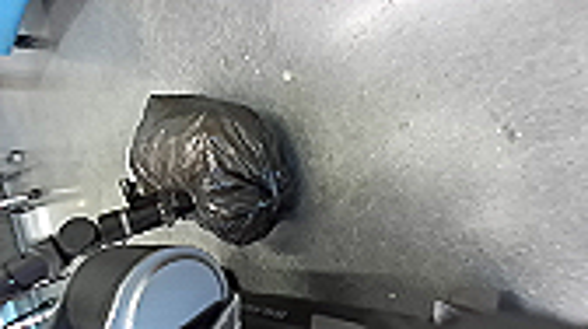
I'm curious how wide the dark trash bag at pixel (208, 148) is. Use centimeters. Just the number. 16.6
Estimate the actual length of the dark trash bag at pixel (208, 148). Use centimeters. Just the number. 29.0
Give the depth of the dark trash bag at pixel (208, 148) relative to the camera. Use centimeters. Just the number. 49.2
